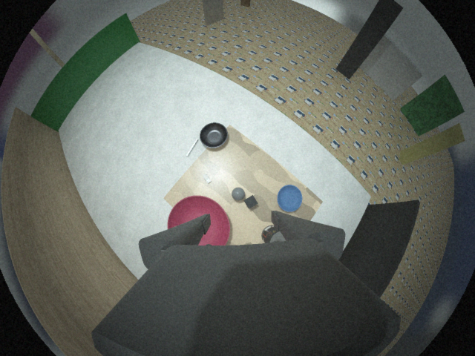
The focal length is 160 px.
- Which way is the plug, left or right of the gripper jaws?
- Left.
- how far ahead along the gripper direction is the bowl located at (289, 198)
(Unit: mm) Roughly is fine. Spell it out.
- Three hundred sixteen millimetres.
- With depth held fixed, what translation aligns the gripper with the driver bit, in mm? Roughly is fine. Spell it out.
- One hundred fifty-five millimetres left, one hundred thirty-two millimetres up.
